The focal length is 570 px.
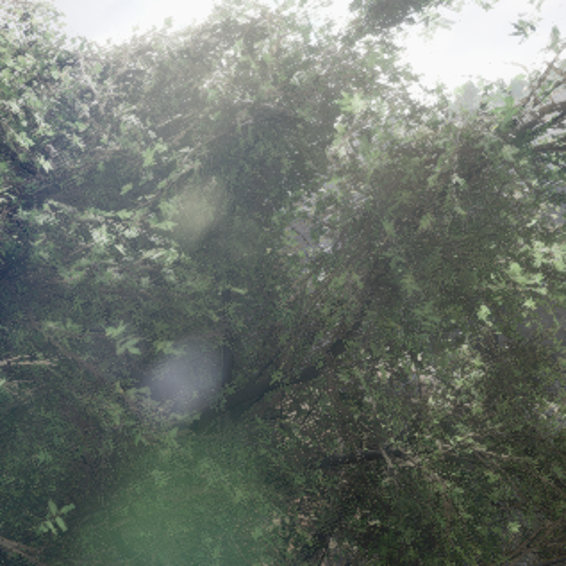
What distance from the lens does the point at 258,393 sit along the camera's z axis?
340cm

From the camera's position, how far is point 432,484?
12.8ft

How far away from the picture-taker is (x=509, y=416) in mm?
4388

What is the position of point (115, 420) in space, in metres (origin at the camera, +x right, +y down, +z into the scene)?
(-0.53, 0.43, 1.71)

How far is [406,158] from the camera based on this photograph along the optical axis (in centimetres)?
205

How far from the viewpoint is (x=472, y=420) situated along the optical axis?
459cm

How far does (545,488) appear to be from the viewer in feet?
13.5

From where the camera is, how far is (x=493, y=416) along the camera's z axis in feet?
15.3

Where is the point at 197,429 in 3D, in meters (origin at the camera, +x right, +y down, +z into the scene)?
(-0.60, 0.97, 3.71)

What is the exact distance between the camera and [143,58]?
5.92 meters

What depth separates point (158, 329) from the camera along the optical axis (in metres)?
2.08

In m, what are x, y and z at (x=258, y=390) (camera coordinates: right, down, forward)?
(-0.18, 0.63, 3.39)

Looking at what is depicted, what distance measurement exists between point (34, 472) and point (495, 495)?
3089mm
